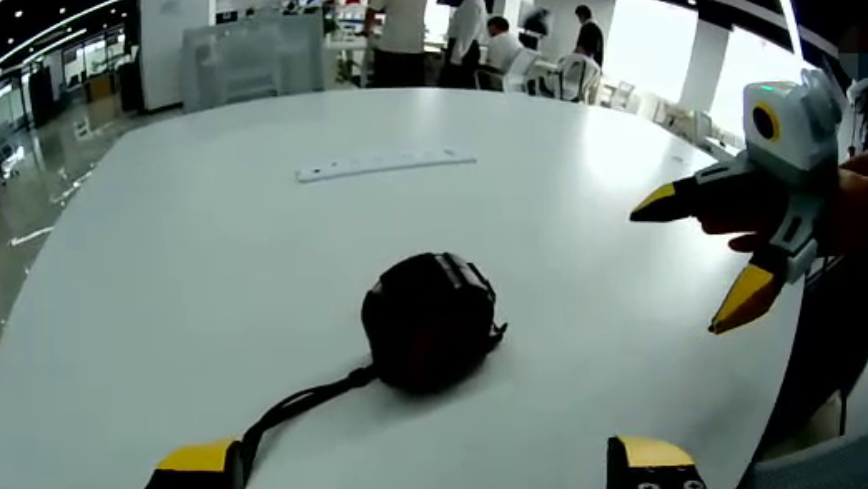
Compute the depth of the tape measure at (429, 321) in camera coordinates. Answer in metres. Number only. 0.206
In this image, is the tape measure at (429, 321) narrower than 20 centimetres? yep
